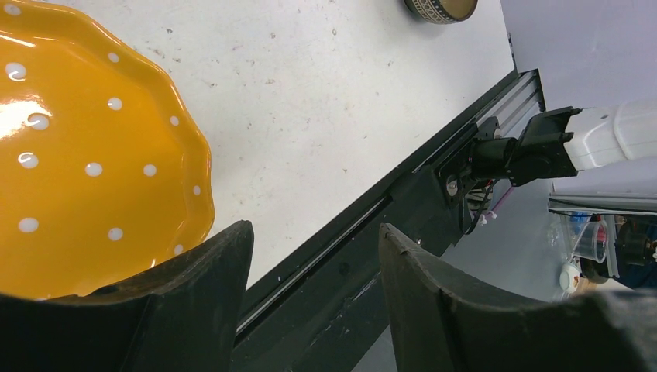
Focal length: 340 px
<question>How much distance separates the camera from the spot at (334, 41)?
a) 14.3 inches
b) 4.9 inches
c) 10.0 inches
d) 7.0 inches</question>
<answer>a)</answer>
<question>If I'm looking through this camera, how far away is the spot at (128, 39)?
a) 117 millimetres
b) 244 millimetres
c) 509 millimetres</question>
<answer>b)</answer>
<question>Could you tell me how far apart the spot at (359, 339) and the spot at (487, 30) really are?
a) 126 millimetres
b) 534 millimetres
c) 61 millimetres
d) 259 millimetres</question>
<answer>b)</answer>
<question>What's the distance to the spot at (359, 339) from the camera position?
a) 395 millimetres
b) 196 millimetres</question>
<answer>a)</answer>
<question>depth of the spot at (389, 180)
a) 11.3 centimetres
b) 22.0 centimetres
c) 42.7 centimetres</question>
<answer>c)</answer>
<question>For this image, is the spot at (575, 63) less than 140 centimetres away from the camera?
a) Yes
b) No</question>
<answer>a)</answer>
